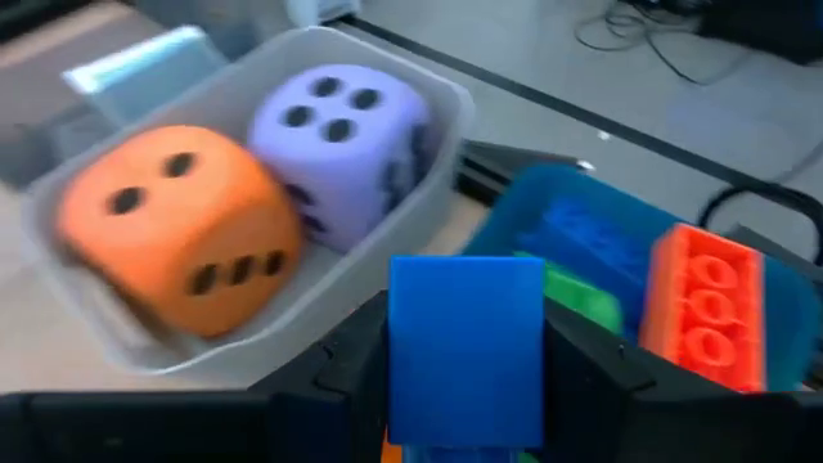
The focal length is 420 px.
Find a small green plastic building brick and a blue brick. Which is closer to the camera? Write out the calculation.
Small green plastic building brick: at (589, 301), depth: about 15.2 cm
Blue brick: at (464, 300), depth: about 8.5 cm
Comparison: 8.5 < 15.2
Closer: blue brick
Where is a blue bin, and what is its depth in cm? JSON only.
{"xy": [547, 181], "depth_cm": 20.5}
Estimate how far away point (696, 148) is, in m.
1.413
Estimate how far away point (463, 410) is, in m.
0.083
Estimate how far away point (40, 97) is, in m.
0.304
